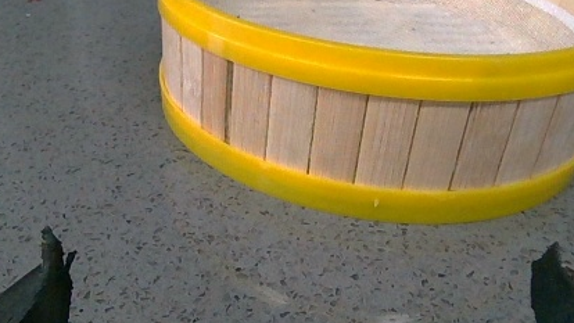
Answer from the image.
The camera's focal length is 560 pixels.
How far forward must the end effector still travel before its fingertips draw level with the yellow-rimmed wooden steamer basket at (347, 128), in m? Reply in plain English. Along the gripper's pointing direction, the yellow-rimmed wooden steamer basket at (347, 128) lies ahead of the fingertips by 0.099 m.
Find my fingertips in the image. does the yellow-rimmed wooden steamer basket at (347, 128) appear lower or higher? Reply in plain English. In the image, the yellow-rimmed wooden steamer basket at (347, 128) appears higher than the fingertips.
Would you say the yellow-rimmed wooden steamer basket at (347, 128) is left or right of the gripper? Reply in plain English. The yellow-rimmed wooden steamer basket at (347, 128) lies to the gripper's right.
